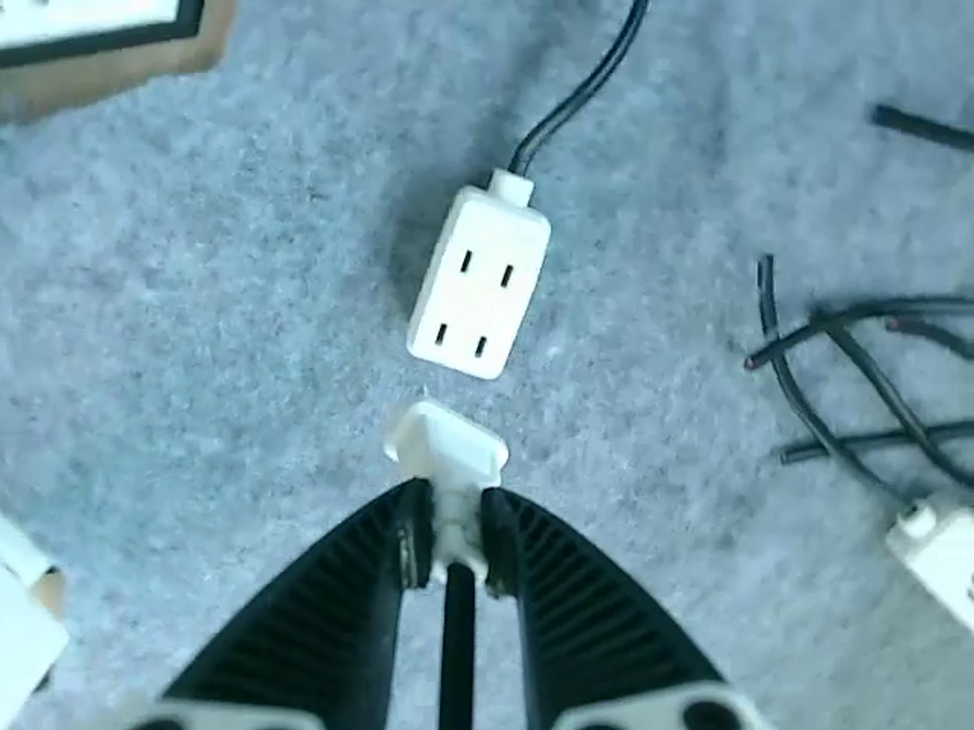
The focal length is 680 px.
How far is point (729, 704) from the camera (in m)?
0.075
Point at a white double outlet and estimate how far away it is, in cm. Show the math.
Position in the image: (477, 286)
Edge pixels: (450, 367), (516, 175)
Apparent size = √((516 - 450)² + (367 - 175)²) = 203 px
Physical size ≈ 5.7 cm
Distance from the camera = focal length × physical size / apparent size = 680 × 5.7 / 203 = 19.1 cm
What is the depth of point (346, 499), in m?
0.232
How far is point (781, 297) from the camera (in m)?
0.216
